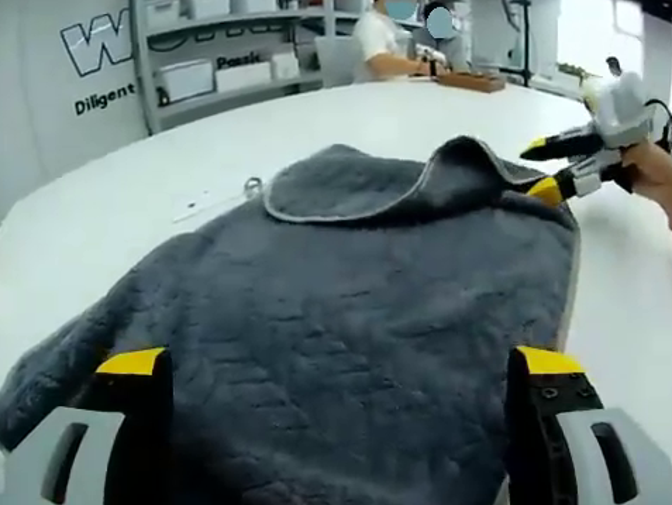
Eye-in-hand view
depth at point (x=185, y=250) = 24.8 cm
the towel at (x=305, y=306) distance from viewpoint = 20.1 cm
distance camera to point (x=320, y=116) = 65.2 cm
